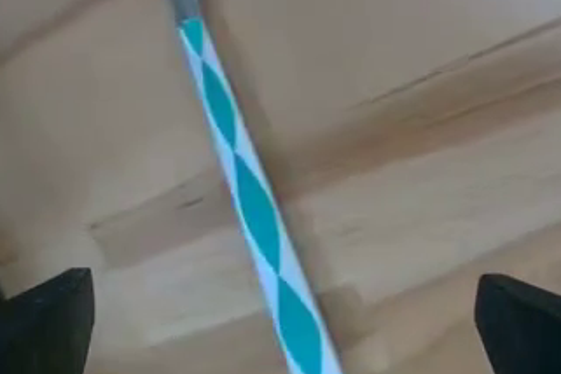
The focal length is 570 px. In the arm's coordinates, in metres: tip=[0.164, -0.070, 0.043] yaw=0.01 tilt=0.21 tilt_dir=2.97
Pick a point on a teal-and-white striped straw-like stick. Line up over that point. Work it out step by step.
Teal-and-white striped straw-like stick: pixel (259, 226)
Where the gripper would land: (309, 216)
Offset right in the image ≈ -0.013 m
Offset up in the image ≈ -0.003 m
Image right, in the arm's axes = (cos(yaw), sin(yaw)) = (cos(0.01), sin(0.01)) = (1.000, 0.010)
Image up, in the arm's axes = (-sin(yaw), cos(yaw)) = (-0.010, 1.000)
Move = offset right · image right + offset up · image up = -0.013 · (1.000, 0.010) + (-0.003) · (-0.010, 1.000) = (-0.013, -0.003) m
Target = tip + move = (0.164, -0.070) + (-0.013, -0.003) = (0.151, -0.073) m
Length of the move = √((-0.013)² + (-0.003)²) = 0.013 m
Already lined up (within 0.02 m)? 0.013 < 0.02, so yes
